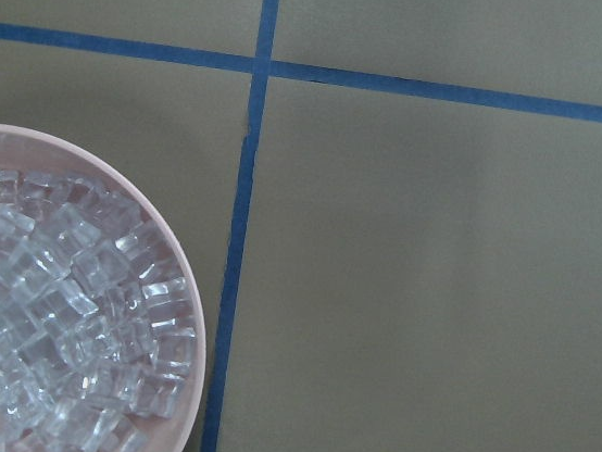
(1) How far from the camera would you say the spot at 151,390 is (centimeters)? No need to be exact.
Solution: Its depth is about 27 centimeters.
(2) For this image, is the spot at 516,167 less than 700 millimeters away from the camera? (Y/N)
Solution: Y
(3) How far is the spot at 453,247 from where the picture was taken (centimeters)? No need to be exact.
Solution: Maybe 32 centimeters.
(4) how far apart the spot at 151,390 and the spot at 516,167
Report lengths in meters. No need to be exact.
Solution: Approximately 0.26 meters.
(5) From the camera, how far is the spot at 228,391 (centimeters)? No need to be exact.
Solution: Roughly 32 centimeters.
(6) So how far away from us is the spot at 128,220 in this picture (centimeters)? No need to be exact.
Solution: Approximately 26 centimeters.
